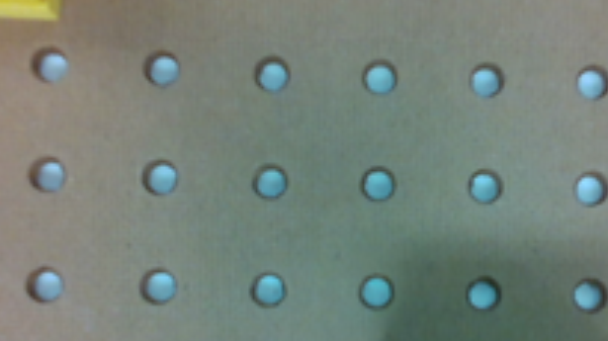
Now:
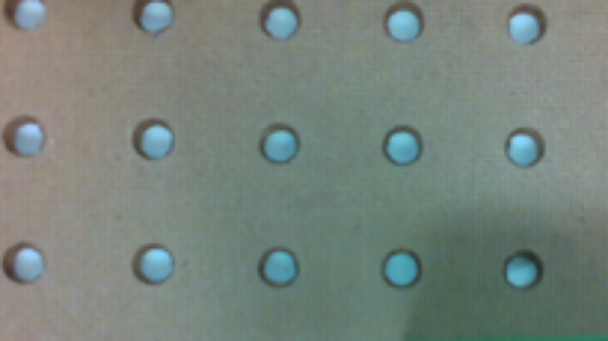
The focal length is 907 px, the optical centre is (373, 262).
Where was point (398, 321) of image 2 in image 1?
[373, 339]
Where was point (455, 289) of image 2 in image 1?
[423, 310]
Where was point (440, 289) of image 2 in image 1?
[410, 310]
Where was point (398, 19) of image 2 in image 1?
[375, 74]
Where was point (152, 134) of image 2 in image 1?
[159, 173]
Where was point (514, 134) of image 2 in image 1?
[476, 175]
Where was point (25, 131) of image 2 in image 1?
[47, 170]
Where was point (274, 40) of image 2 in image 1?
[266, 92]
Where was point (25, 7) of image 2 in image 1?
[49, 62]
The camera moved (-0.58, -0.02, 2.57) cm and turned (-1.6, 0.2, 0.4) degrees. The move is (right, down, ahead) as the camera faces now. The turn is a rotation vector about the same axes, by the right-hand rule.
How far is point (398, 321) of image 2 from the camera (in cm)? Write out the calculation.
In image 1: (373, 339)
Lens distortion: small
Without the rotation = (373, 339) rotated by (1.6, -0.2, -0.4) degrees = (370, 314)
Shift in x = 370 - 398 = -28 px
Pixels from centre = 370 - 373 = -3 px
Depth = (focal length * move right - pixels from centre * move ahead) / shift = (907 * (-0.58) - (-3) * 2.57) / (-28) = (-526.06 - (-7.71)) / (-28) = -518.35 / (-28) = 18.5 cm
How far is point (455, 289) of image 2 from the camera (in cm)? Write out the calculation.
In image 1: (423, 310)
Lens distortion: small
Without the rotation = (423, 310) rotated by (1.6, -0.2, -0.4) degrees = (420, 284)
Shift in x = 420 - 455 = -35 px
Pixels from centre = 420 - 373 = 47 px
Depth = (focal length * move right - pixels from centre * move ahead) / shift = (907 * (-0.58) - 47 * 2.57) / (-35) = (-526.06 - 120.79) / (-35) = -646.85 / (-35) = 18.5 cm
